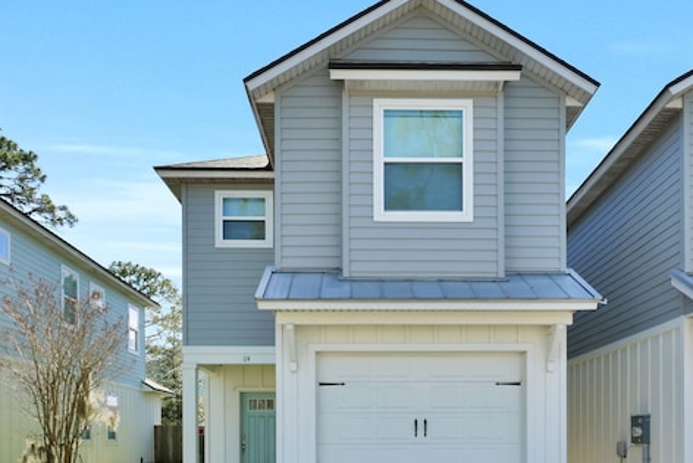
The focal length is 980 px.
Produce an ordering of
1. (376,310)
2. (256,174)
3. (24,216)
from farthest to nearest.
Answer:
(24,216), (256,174), (376,310)

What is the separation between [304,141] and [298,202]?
750mm

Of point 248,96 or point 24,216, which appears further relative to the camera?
point 24,216

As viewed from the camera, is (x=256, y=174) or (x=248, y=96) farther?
(x=256, y=174)

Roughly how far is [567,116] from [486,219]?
2.11 metres

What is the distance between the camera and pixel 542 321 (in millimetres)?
11230

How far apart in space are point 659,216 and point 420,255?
373cm

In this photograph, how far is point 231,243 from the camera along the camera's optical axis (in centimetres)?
1610

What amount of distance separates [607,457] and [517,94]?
6081 mm

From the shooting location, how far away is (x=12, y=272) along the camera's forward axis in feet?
64.9

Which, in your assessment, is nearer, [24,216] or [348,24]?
[348,24]

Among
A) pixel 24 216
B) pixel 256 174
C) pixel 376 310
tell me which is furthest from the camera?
pixel 24 216

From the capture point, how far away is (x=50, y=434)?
16.0 m

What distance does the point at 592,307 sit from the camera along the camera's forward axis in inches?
429

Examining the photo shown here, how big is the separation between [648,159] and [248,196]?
6.36 meters

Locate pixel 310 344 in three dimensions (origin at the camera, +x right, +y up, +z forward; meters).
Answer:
(-0.42, -1.33, 11.50)

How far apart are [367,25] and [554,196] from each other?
308cm

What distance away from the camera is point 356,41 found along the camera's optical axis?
12.1 meters

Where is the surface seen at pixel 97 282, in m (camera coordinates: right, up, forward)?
(-6.63, -1.37, 26.21)

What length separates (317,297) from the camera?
1091 cm

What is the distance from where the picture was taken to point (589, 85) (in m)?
11.8

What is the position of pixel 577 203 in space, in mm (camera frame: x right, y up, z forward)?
(4222, 510, 17758)

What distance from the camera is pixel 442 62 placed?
1203cm
